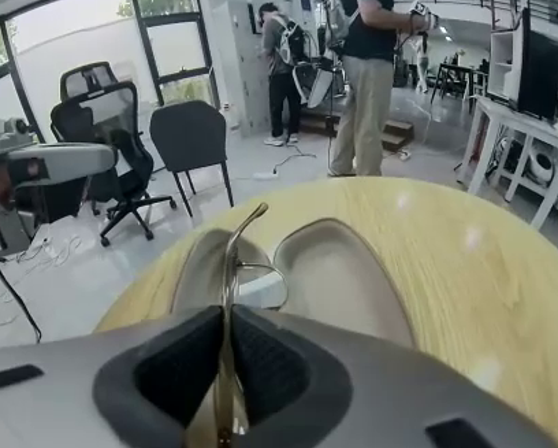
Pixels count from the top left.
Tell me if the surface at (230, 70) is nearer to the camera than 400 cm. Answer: Yes
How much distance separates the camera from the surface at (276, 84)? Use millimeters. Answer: Roughly 2016 mm.
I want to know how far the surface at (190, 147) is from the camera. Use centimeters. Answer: Its depth is about 103.2 cm.
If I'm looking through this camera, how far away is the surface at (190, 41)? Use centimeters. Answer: About 206.1 cm.
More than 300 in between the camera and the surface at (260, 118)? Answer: No
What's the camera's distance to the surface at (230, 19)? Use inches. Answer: It's about 68.2 in away.
